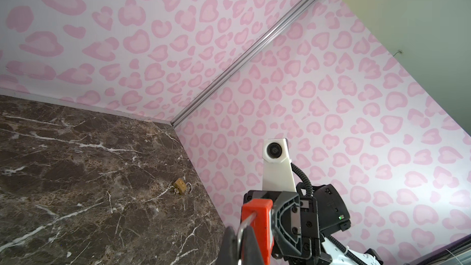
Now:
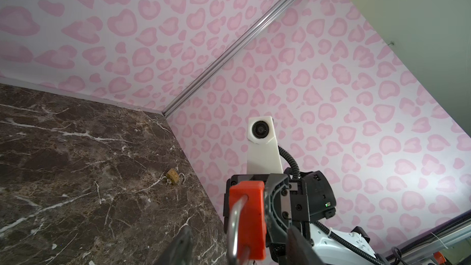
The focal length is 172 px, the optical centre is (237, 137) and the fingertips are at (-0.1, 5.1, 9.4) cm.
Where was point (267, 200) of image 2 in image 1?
[274, 216]
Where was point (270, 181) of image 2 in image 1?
[280, 199]
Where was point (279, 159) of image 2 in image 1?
[292, 178]
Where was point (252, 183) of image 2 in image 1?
[261, 202]
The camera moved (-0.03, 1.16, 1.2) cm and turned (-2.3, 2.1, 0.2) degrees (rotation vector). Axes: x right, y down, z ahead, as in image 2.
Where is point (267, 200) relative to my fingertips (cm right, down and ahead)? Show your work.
Same point in image 1: (274, 216)
Lens distortion: small, but non-square pixels can throw off triangulation
Depth by eye ≈ 13.6 cm
Right of the camera ≈ 2.4 cm
Down from the camera ≈ 4.6 cm
Offset = (right, down, depth) − fingertips = (2.4, 4.6, 13.6) − (-0.1, 5.1, 9.4) = (2.5, -0.5, 4.2) cm
Would the fingertips close on that exact spot? no
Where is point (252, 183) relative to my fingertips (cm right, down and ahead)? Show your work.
Same point in image 1: (261, 202)
Lens distortion: small, but non-square pixels can throw off triangulation
Depth by eye ≈ 11.3 cm
Right of the camera ≈ 1.0 cm
Down from the camera ≈ 2.8 cm
Offset = (right, down, depth) − fingertips = (1.0, 2.8, 11.3) − (-0.1, 5.1, 9.4) = (1.1, -2.3, 1.9) cm
Would the fingertips close on that exact spot? no
